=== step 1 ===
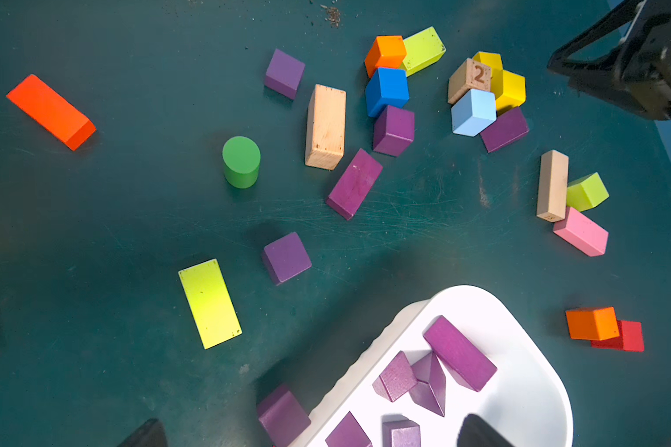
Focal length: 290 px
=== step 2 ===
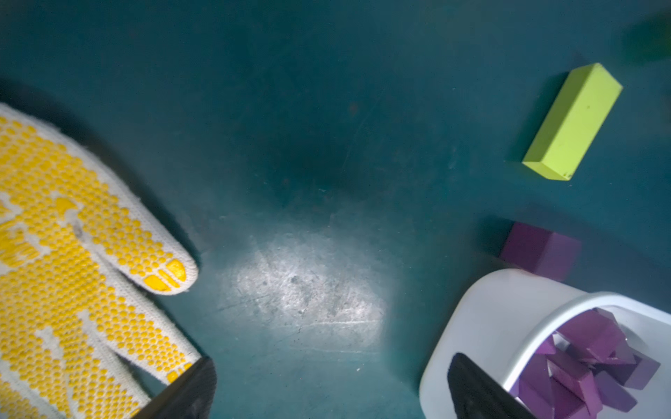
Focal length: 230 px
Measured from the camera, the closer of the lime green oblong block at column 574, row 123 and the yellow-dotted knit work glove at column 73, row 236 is the yellow-dotted knit work glove.
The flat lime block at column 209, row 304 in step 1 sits 9 inches from the camera.
